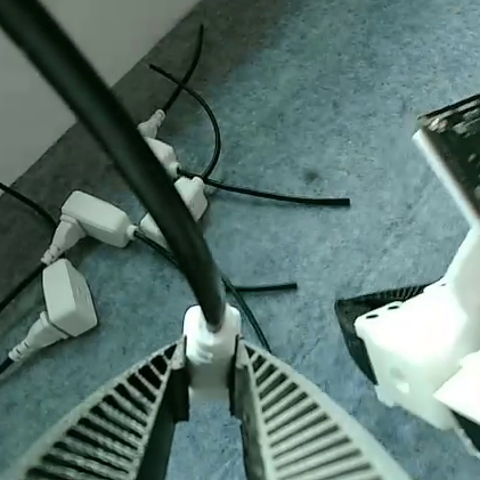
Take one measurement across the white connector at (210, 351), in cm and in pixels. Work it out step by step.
Physical size ≈ 1.2 cm
Endpoints: (186, 351), (234, 351)
Apparent size = 234 - 186 = 48 px
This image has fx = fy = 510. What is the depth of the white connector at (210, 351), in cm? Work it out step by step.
Depth = focal length × physical size / apparent size = 510 × 1.2 / 48 = 12.8 cm
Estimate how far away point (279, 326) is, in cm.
31.9
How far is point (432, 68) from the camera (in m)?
0.392
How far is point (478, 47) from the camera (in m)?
0.392
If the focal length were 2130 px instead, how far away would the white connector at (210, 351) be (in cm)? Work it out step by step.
Depth = focal length × physical size / apparent size = 2130 × 1.2 / 48 = 53.2 cm
